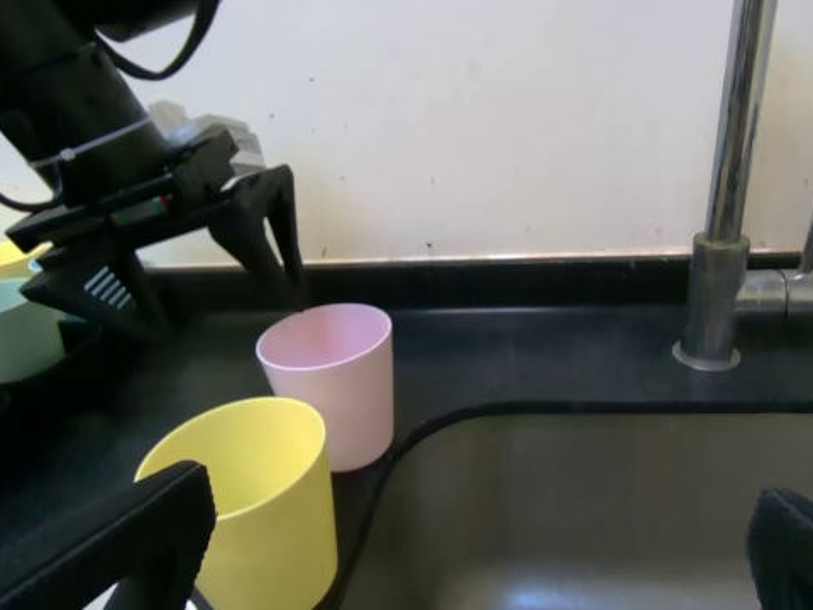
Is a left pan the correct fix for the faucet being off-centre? no
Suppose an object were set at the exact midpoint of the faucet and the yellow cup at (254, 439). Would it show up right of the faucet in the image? no
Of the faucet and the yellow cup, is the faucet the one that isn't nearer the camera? yes
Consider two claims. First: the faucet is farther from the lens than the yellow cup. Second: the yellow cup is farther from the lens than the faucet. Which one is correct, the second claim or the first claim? the first claim
